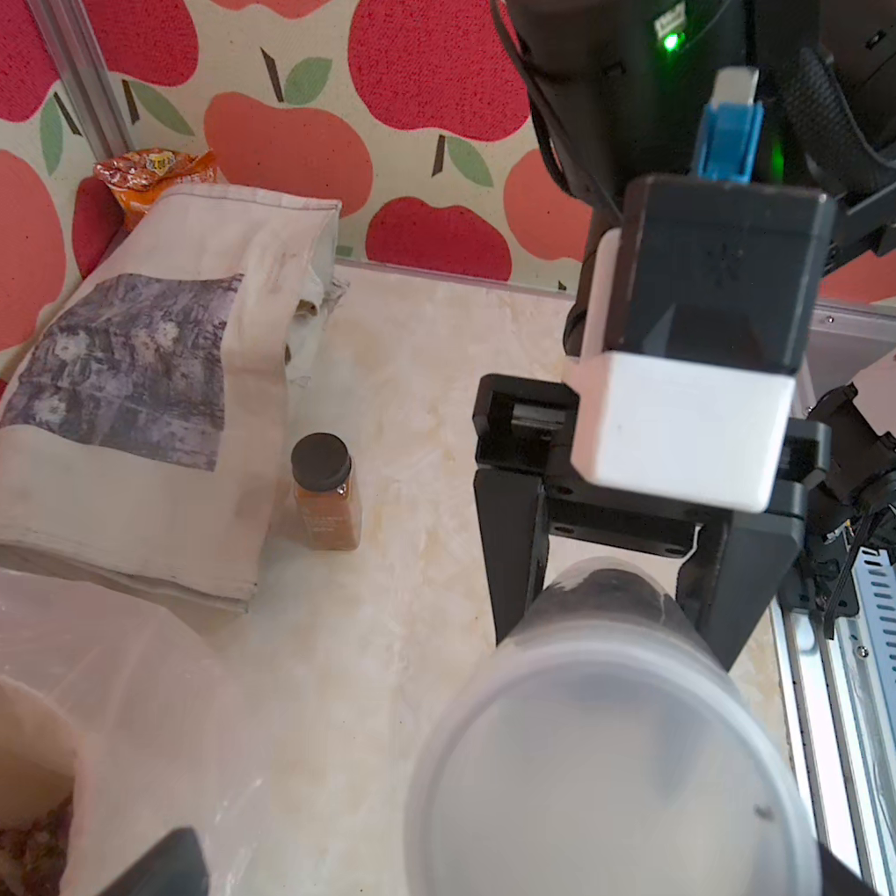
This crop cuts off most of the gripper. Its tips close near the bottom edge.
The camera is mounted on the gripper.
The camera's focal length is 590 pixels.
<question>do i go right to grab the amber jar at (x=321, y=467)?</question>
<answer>No</answer>
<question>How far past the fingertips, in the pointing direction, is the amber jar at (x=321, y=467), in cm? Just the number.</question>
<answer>34.3</answer>
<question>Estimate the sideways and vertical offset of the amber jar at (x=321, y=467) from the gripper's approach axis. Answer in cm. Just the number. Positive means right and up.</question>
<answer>-12.4, -7.8</answer>
